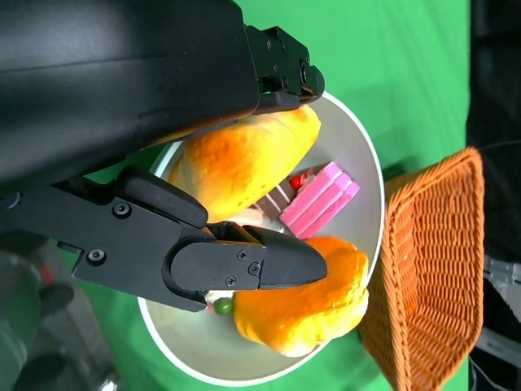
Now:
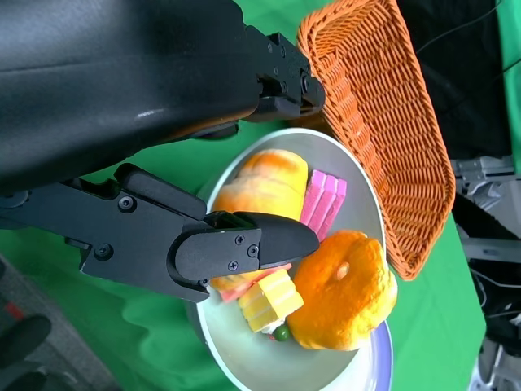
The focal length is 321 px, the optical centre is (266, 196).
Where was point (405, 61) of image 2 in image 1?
[471, 214]
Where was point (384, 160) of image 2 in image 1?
[421, 282]
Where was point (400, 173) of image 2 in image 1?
[432, 298]
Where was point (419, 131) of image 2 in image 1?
[463, 273]
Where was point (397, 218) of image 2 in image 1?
[416, 343]
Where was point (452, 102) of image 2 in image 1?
[503, 202]
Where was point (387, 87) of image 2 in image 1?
[446, 226]
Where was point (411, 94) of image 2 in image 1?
[466, 242]
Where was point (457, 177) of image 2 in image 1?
[485, 271]
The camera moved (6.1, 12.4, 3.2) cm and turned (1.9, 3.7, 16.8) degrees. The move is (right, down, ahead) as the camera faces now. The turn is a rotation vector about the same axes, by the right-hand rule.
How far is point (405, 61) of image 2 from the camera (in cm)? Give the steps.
In image 1: (471, 214)
Lens distortion: small
With the camera's turn undone = (471, 214) rotated by (-1.9, -3.7, -16.8) degrees = (441, 169)
Shift in y = 169 − 61 = 108 px
Pixels from centre = 169 − 196 = -27 px
Depth = (focal length × move down − pixels from centre × move ahead) / shift = (321 × 12.4 − (-27) × 3.2) / 108 = (3980.4 − (-86.4)) / 108 = 4066.8 / 108 = 37.7 cm
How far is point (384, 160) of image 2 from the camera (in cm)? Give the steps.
In image 1: (421, 282)
Lens distortion: small
With the camera's turn undone = (421, 282) rotated by (-1.9, -3.7, -16.8) degrees = (416, 246)
Shift in y = 246 − 160 = 86 px
Pixels from centre = 246 − 196 = 50 px
Depth = (focal length × move down − pixels from centre × move ahead) / shift = (321 × 12.4 − 50 × 3.2) / 86 = (3980.4 − 160) / 86 = 3820.4 / 86 = 44.4 cm
